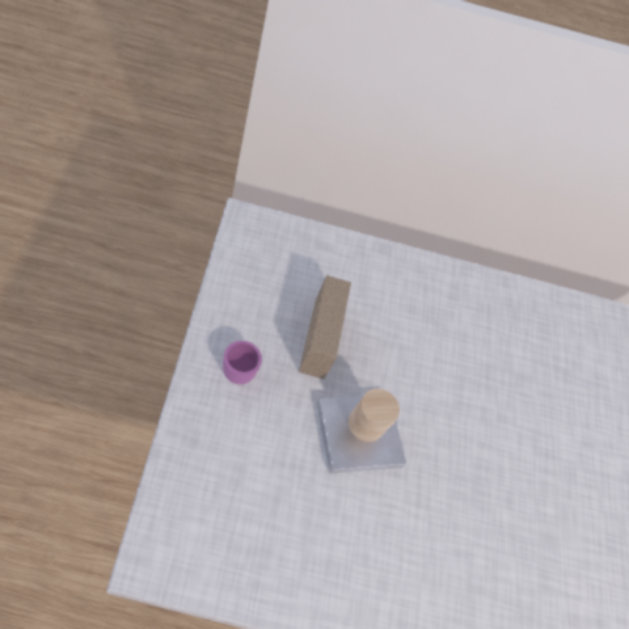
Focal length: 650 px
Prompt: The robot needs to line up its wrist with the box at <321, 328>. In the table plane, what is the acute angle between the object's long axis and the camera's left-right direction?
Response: Approx. 79°

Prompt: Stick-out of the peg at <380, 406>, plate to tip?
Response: Approx. 5.8 centimetres

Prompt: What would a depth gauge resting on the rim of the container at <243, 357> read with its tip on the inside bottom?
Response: Approx. 2.6 centimetres

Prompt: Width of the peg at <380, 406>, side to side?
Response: Approx. 4.7 centimetres

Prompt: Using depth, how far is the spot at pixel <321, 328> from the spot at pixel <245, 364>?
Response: Approx. 11.2 centimetres

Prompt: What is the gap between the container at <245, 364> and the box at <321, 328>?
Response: Approx. 5.5 centimetres

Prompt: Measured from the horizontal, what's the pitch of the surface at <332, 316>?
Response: Approx. 0°

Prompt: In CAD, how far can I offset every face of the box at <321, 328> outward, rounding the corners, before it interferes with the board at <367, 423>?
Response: Approx. 3.2 centimetres

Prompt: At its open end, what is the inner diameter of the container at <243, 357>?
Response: Approx. 4.1 centimetres

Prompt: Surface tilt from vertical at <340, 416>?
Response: Approx. 90°

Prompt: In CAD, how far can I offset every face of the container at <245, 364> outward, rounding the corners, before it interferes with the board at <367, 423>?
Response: Approx. 8.7 centimetres

